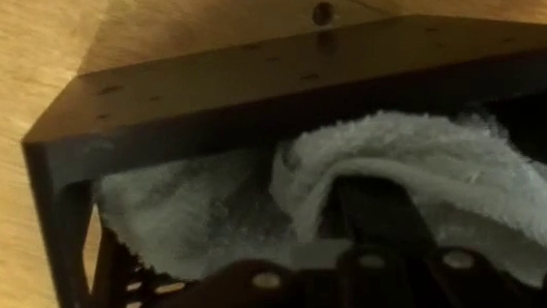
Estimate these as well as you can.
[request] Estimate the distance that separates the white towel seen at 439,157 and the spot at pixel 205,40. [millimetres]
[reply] ~145 millimetres
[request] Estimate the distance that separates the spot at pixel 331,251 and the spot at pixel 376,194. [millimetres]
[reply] ~15 millimetres
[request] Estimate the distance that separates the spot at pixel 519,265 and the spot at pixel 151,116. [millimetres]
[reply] ~85 millimetres
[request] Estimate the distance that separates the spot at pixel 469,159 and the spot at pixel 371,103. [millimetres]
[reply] ~24 millimetres
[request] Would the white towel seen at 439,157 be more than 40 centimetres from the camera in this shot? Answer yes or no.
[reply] No.
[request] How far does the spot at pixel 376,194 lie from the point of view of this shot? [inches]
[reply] About 6.3 inches.
